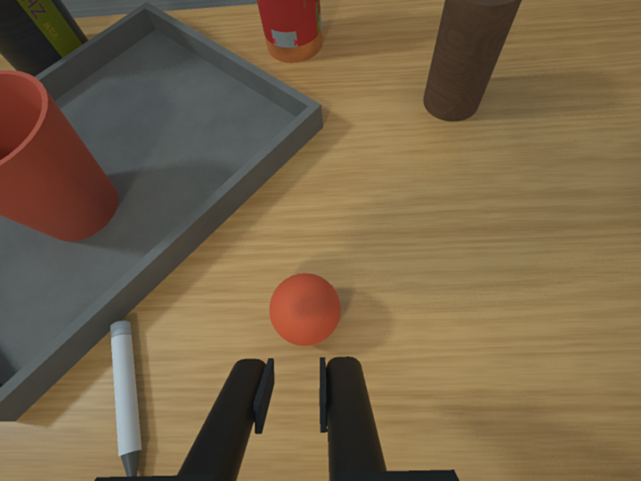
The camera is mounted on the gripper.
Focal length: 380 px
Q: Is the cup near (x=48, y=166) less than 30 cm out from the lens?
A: yes
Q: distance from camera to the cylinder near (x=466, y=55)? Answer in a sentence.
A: The depth is 23.5 cm.
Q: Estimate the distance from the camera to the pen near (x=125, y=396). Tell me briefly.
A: 20.7 cm or so.
